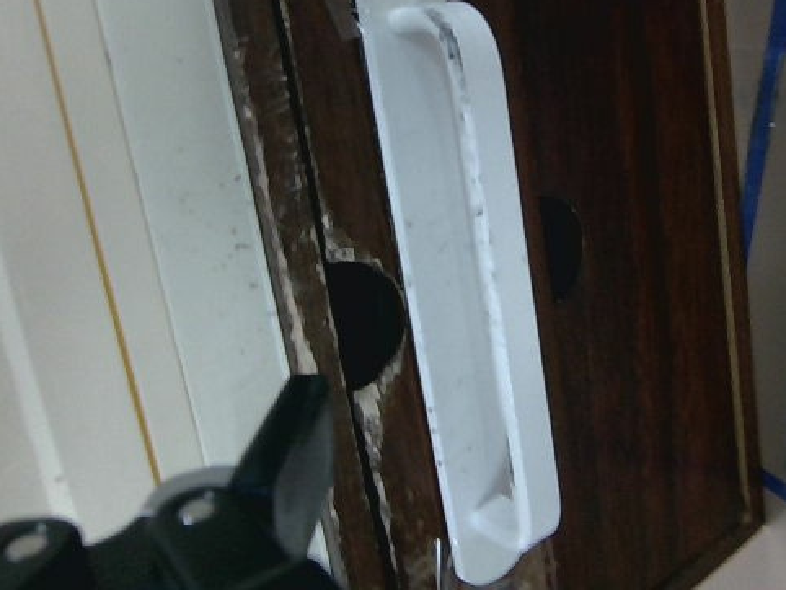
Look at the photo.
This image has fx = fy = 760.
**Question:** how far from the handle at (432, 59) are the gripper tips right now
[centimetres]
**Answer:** 10.0

